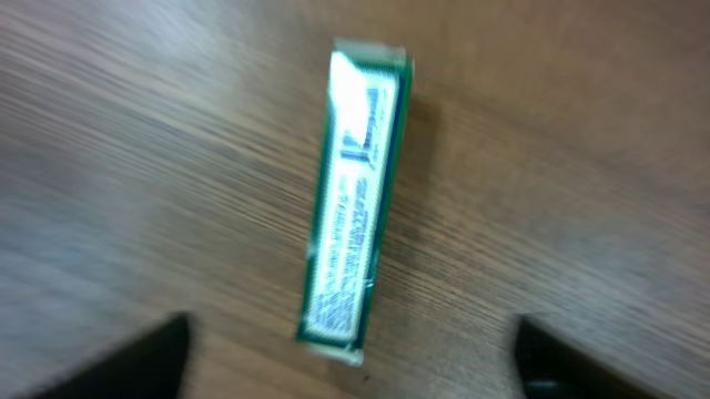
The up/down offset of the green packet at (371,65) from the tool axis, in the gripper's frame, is 0.063 m up.
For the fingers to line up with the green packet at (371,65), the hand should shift 0.006 m right.
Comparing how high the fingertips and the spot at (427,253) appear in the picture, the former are lower.
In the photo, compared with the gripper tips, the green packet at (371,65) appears higher.
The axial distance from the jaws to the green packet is 0.040 m.
